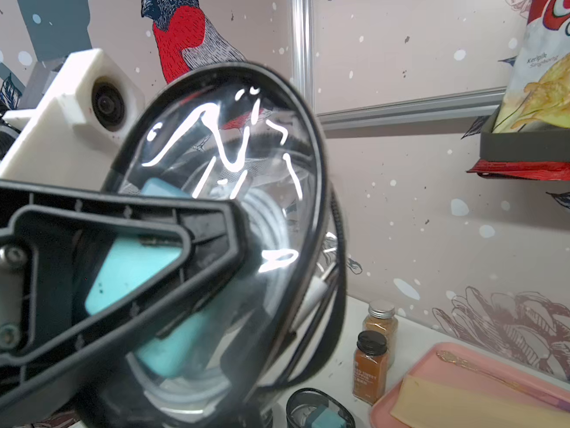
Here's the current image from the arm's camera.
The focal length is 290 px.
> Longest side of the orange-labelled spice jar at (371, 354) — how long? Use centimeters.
The estimated length of the orange-labelled spice jar at (371, 354) is 11.1 centimeters.
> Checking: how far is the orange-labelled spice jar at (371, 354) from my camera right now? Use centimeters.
The orange-labelled spice jar at (371, 354) has a depth from the camera of 45.0 centimeters.
